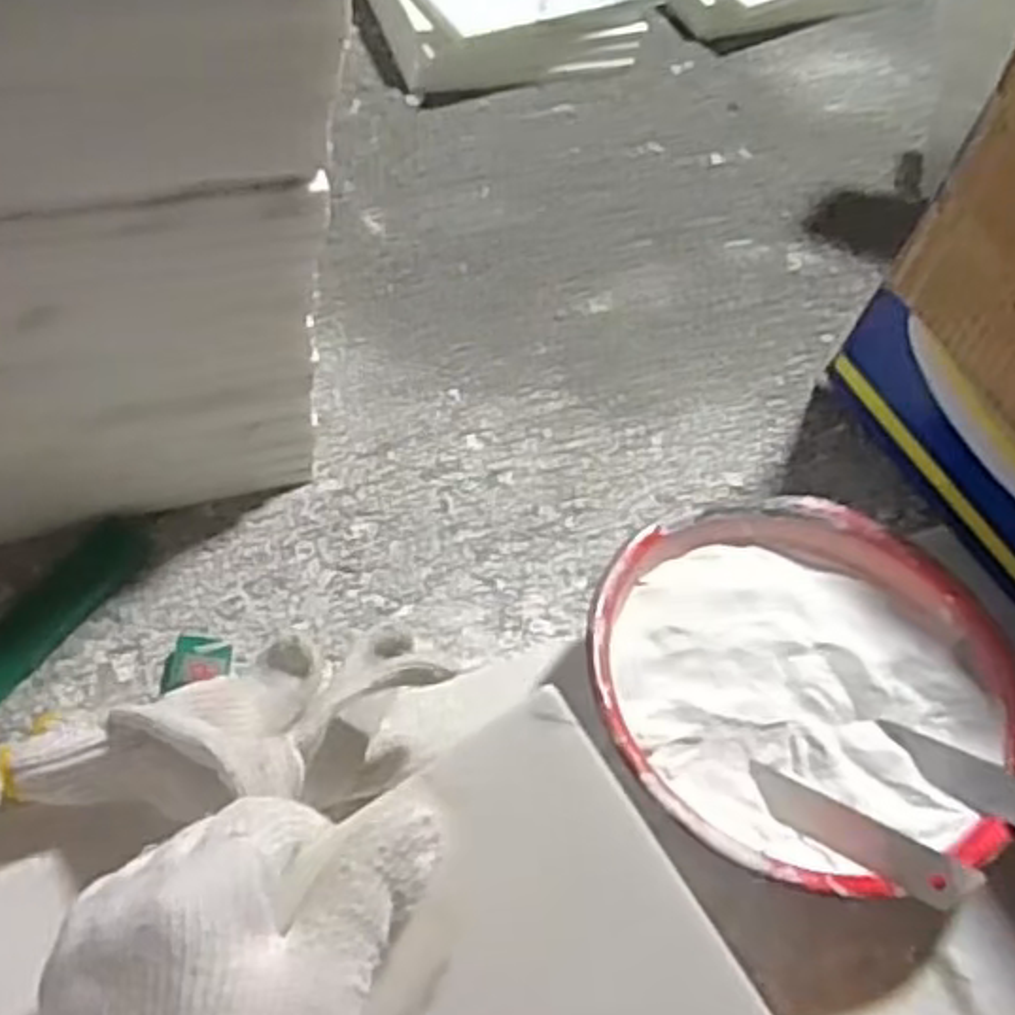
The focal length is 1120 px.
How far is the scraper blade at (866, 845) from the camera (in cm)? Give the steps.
Edge pixels: (750, 773), (979, 887)
True size ~ 9.1 cm
Size in the image = sqrt((979 - 750)**2 + (887 - 773)**2) = 256 px
Depth = focal length * true size / size in the image = 1120 * 9.1 / 256 = 39.8 cm
